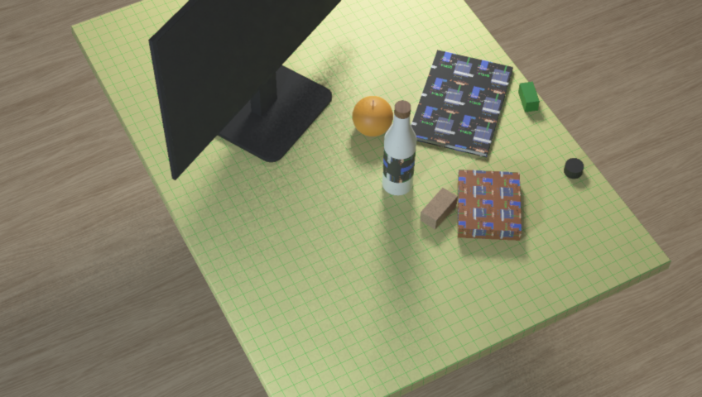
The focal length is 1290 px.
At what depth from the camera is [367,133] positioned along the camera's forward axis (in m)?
2.522

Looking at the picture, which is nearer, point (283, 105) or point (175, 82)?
point (175, 82)

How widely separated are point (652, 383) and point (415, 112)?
1.076 m

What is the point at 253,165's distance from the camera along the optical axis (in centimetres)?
251.1

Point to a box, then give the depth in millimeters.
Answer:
[488,205], 2425 millimeters

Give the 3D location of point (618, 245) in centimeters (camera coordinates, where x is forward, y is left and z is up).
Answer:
(241.3, -50.3, -8.8)

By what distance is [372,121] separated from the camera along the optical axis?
8.206ft

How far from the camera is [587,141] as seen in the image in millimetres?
3634

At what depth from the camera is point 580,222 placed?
2.442 metres

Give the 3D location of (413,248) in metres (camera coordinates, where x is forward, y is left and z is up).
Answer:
(2.403, -0.117, -0.094)

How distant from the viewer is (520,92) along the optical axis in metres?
2.609

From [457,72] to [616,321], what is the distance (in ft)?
3.226

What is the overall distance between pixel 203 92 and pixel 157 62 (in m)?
0.197

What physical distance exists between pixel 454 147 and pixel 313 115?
11.37 inches

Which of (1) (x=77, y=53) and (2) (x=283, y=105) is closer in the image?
(2) (x=283, y=105)

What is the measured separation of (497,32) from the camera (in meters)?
3.873

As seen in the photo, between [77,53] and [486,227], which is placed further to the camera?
[77,53]

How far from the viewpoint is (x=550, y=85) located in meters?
3.754
